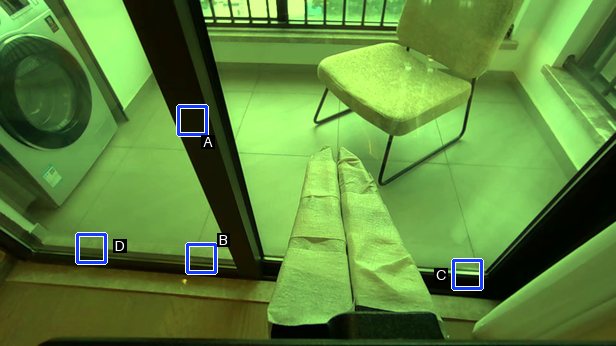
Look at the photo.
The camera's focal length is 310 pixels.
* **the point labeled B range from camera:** 1.24 m
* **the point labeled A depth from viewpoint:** 0.65 m
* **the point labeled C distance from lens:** 1.15 m
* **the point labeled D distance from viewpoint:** 1.30 m
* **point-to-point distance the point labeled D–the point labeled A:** 1.02 m
